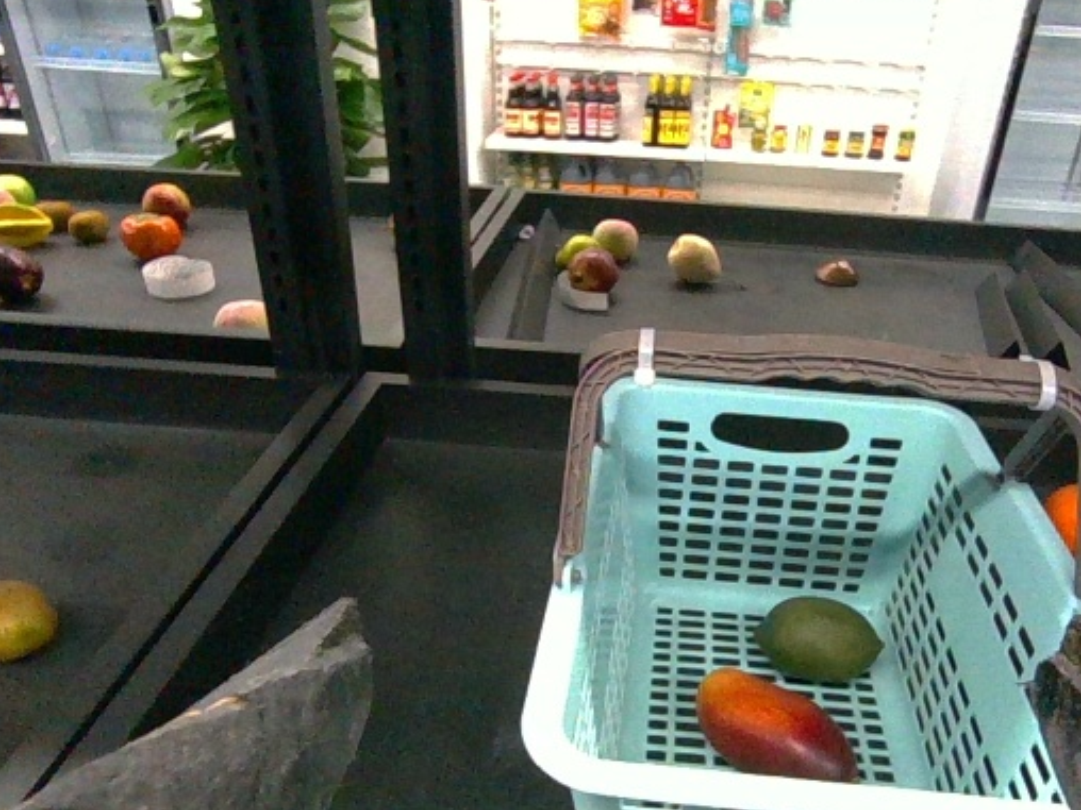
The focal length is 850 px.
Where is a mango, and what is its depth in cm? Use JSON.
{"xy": [777, 723], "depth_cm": 52.5}
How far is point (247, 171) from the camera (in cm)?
82.6
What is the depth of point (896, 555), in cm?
68.9
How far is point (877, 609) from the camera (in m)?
0.707
